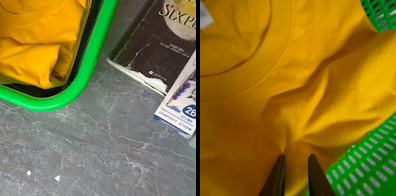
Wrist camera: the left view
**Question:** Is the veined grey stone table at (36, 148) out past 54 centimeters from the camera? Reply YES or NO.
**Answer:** NO

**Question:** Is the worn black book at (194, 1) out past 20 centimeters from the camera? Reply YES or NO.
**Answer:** YES

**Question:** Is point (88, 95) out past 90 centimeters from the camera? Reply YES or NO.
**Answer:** NO

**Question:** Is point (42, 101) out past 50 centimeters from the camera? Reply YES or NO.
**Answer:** NO

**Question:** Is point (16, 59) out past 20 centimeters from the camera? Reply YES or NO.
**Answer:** YES

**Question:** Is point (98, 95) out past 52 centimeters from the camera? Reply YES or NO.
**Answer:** NO

